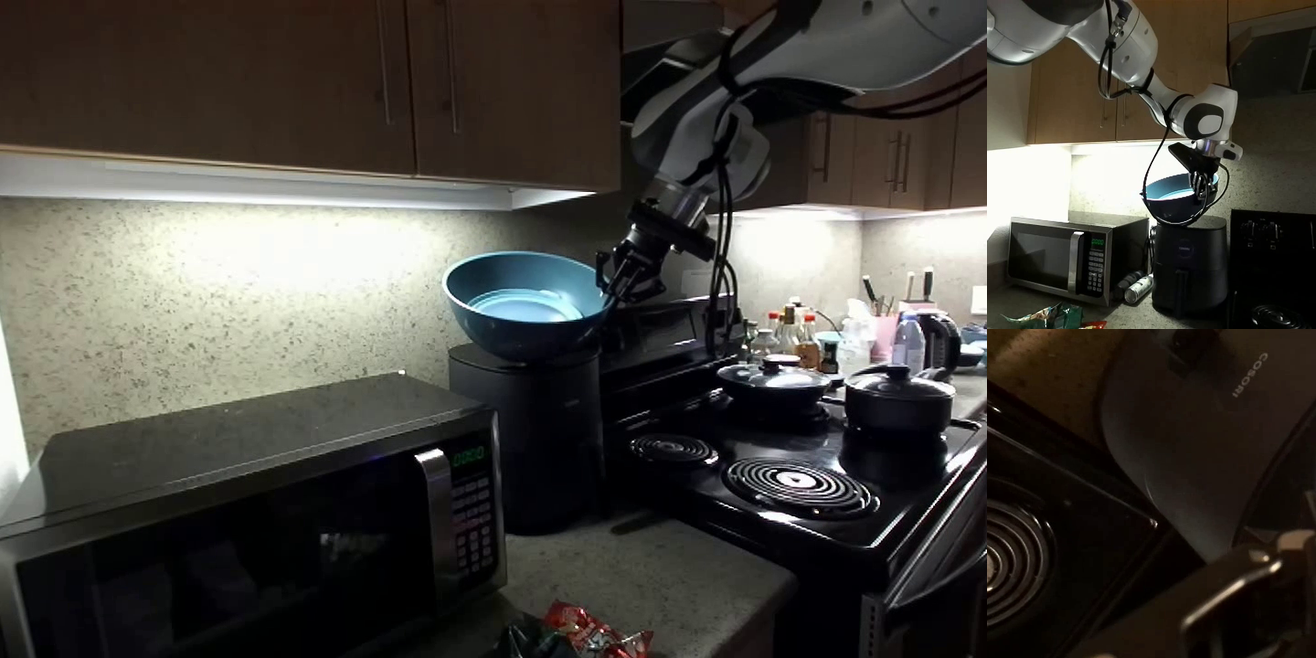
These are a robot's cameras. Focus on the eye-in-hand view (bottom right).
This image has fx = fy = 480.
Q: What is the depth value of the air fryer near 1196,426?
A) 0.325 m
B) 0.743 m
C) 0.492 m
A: A)
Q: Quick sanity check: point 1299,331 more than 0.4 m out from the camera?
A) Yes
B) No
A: B)
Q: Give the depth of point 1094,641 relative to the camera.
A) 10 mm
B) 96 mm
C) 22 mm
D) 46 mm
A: B)
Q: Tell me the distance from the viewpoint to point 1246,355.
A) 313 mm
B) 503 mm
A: A)
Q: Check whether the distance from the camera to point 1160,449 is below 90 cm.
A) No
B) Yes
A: B)
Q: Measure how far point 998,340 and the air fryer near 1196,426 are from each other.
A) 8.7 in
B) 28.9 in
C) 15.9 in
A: A)
